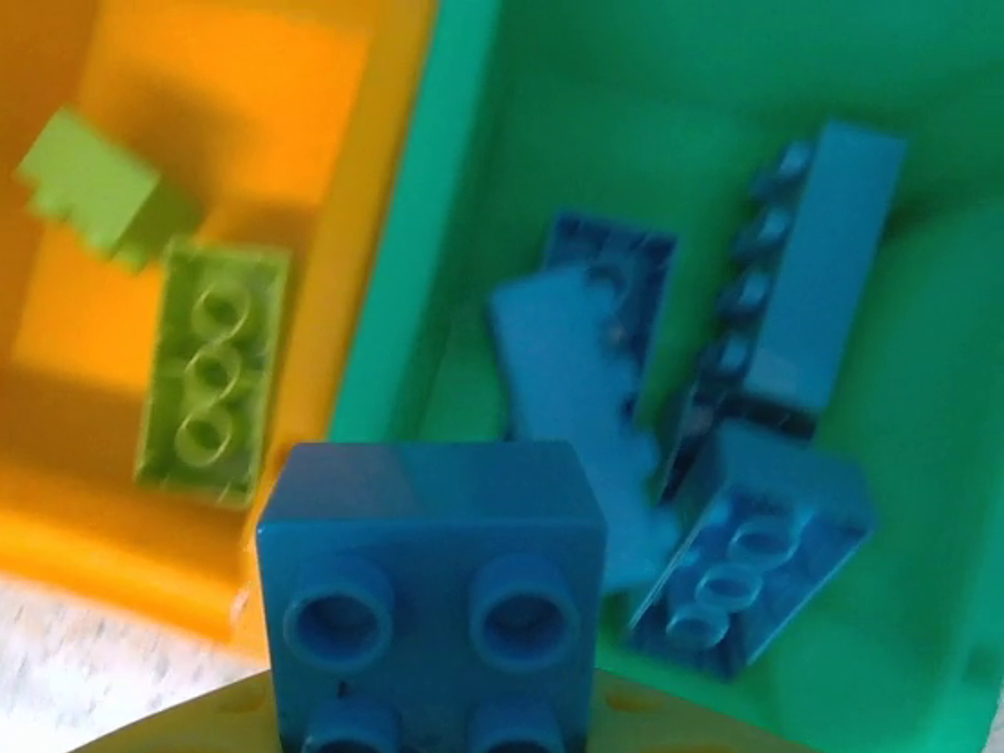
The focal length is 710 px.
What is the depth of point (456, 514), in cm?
6.4
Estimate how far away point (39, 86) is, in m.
0.18
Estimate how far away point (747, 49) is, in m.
0.16
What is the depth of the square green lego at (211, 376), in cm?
18.2
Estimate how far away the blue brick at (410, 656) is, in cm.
6.7
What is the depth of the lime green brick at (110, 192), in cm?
17.6
